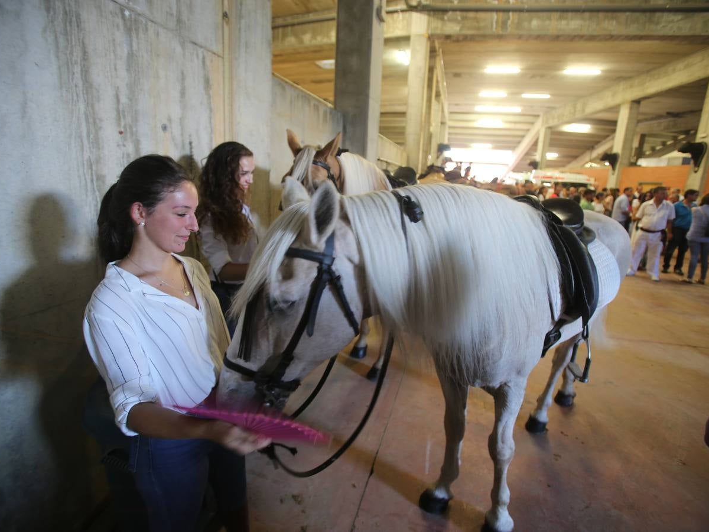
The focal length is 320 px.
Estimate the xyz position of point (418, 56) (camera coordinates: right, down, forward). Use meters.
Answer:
(1.84, -6.07, 9.24)

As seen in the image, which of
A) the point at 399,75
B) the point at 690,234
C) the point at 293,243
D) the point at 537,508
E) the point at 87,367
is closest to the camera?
the point at 293,243

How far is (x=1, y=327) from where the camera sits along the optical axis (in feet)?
4.01

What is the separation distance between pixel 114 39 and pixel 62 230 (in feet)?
3.31

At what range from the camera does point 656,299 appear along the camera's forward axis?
5828 mm

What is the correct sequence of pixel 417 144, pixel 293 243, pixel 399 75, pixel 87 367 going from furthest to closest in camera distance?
pixel 399 75, pixel 417 144, pixel 87 367, pixel 293 243

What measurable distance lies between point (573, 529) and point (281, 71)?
49.8ft

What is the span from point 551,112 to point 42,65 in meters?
24.7

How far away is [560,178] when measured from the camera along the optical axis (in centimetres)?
1569

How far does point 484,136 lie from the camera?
30.1 meters

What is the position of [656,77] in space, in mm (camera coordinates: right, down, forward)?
(11979, -7494, 12702)

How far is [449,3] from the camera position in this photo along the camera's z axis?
361 inches

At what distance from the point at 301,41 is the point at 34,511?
39.2ft

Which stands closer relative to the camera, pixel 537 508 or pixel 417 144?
pixel 537 508

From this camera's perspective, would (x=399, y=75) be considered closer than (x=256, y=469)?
No

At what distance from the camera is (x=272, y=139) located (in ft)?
11.8

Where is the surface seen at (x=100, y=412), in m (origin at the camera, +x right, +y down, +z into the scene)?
(-0.93, 0.53, 1.15)

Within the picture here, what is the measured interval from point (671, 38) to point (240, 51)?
12.9 metres

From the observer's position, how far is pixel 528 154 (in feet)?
113

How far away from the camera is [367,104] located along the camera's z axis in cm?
567

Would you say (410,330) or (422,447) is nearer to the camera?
(410,330)

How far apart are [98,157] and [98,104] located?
0.25m

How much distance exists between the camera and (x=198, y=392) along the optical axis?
1.16 metres
